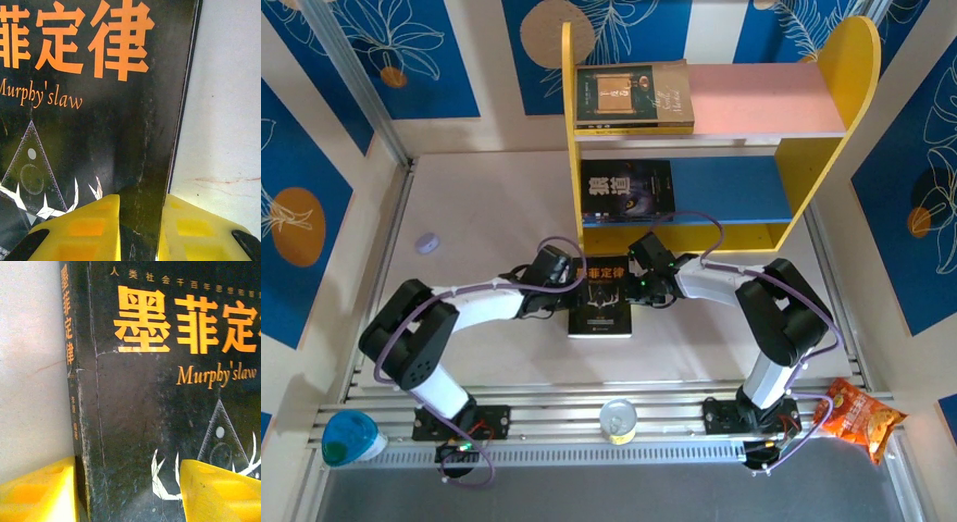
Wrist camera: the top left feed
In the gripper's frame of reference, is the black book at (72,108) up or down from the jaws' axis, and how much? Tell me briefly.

Just 40 mm up.

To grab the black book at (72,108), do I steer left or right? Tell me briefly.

My answer: left.

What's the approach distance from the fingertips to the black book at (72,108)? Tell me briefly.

Estimated 16 mm.

